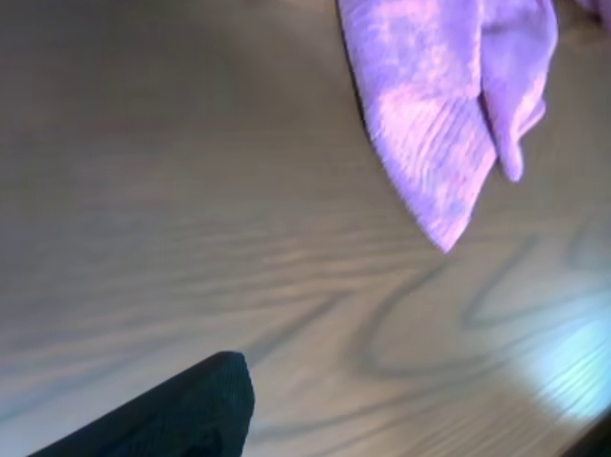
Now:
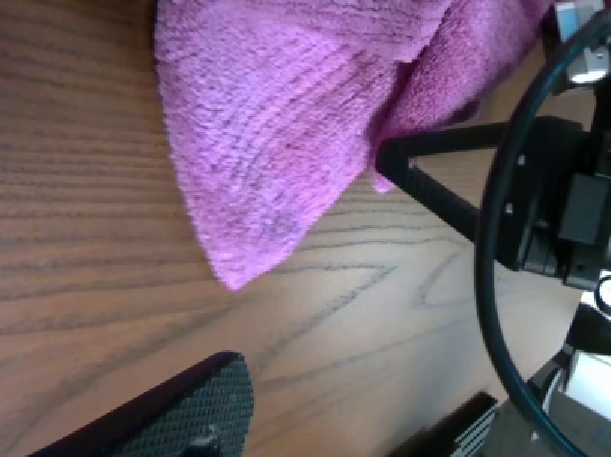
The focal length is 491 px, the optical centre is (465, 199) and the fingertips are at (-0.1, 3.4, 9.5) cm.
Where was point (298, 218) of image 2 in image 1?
[463, 203]
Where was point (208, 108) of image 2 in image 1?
[397, 154]
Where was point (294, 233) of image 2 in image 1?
[464, 212]
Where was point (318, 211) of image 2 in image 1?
[472, 197]
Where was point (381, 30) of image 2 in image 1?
[453, 84]
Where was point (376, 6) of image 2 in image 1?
[446, 74]
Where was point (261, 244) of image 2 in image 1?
[448, 218]
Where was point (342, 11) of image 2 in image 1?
[433, 83]
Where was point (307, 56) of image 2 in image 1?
[429, 118]
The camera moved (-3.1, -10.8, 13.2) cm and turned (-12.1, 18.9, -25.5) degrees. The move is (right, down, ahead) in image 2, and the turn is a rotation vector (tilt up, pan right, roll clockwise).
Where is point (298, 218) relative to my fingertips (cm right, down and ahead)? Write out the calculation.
In image 1: (463, 203)
Lens distortion: small
Without the rotation = (463, 203) rotated by (12.1, -18.9, 25.5) degrees = (320, 59)
Shift in y = 59 - 218 = -159 px
Pixels from centre = 59 - 199 = -140 px
Depth = (focal length × move down - pixels from centre × move ahead) / shift = (491 × (-10.8) - (-140) × 13.2) / (-159) = (-5302.8 - (-1848)) / (-159) = -3454.8 / (-159) = 21.7 cm
Right of the camera = (x - centre x) × depth / focal length = (298 - 465) × 21.7 / 491 = -7.4 cm
Down from the camera = (y - centre y) × depth / focal length = (218 - 199) × 21.7 / 491 = 0.8 cm
From the fingertips = (right, down, depth) - fingertips = (-7.4, 0.8, 21.7) - (-0.1, 3.4, 9.5) = (-7.3, -2.6, 12.2) cm
Between the fingers? no
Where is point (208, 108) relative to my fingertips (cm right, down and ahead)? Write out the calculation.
In image 1: (397, 154)
Lens distortion: small
Without the rotation = (397, 154) rotated by (12.1, -18.9, 25.5) degrees = (271, -31)
Shift in y = -31 - 108 = -139 px
Pixels from centre = -31 - 199 = -230 px
Depth = (focal length × move down - pixels from centre × move ahead) / shift = (491 × (-10.8) - (-230) × 13.2) / (-139) = (-5302.8 - (-3036)) / (-139) = -2266.8 / (-139) = 16.3 cm
Right of the camera = (x - centre x) × depth / focal length = (208 - 465) × 16.3 / 491 = -8.5 cm
Down from the camera = (y - centre y) × depth / focal length = (108 - 199) × 16.3 / 491 = -3.0 cm
From the fingertips = (right, down, depth) - fingertips = (-8.5, -3.0, 16.3) - (-0.1, 3.4, 9.5) = (-8.4, -6.4, 6.8) cm
Between the fingers? no
